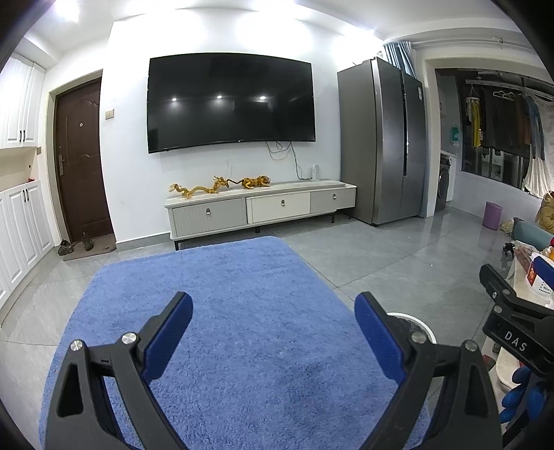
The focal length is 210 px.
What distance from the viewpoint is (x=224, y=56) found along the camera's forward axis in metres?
1.317

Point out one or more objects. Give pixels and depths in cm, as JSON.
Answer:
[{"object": "blue rug", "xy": [222, 294], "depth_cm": 39.7}]

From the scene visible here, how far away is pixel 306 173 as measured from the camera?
2.100m

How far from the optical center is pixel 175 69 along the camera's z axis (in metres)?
1.208

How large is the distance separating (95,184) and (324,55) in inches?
115.52

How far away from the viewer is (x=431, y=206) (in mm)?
2199

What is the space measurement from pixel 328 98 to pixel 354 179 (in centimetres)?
94.1

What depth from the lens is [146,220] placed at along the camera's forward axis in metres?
1.620

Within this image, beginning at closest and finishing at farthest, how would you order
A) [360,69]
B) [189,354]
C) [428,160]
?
1. [189,354]
2. [360,69]
3. [428,160]

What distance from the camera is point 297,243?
169.5 centimetres

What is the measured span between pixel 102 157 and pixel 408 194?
304.4 centimetres

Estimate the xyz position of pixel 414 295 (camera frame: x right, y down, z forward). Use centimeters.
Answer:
(79.2, 34.9, 97.5)

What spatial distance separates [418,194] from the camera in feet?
6.819

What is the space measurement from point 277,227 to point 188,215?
2.803ft

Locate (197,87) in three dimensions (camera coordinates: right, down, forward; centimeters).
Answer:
(-62.6, -119.3, 135.3)

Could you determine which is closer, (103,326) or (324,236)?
(103,326)

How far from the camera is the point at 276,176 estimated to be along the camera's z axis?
1.977 m

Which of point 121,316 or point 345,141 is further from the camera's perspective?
point 345,141
